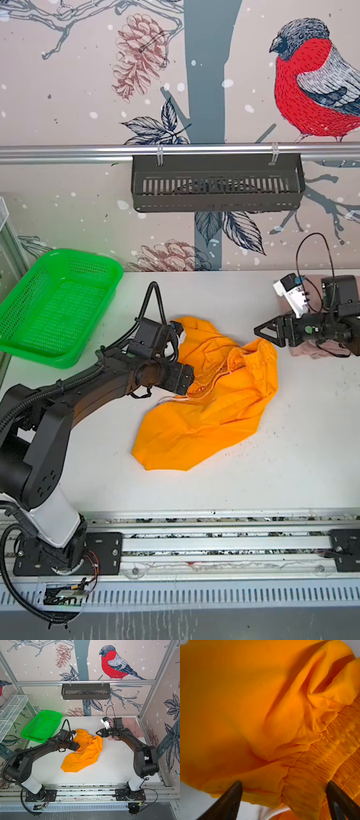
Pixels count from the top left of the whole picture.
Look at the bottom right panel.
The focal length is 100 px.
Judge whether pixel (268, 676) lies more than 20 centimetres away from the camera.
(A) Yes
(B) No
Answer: (B)
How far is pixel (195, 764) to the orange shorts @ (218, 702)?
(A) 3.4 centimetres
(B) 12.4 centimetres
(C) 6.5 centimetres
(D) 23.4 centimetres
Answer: (C)
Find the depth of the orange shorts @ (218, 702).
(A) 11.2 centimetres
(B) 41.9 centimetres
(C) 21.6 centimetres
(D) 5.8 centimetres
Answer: (A)
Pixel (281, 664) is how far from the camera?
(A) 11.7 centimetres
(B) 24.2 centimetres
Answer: (A)
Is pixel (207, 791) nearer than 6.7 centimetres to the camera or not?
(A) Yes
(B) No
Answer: (B)
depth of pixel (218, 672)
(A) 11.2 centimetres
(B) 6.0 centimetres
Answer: (A)
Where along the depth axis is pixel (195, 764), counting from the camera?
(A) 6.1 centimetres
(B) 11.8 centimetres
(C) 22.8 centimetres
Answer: (B)
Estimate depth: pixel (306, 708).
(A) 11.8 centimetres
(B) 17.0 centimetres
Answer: (A)
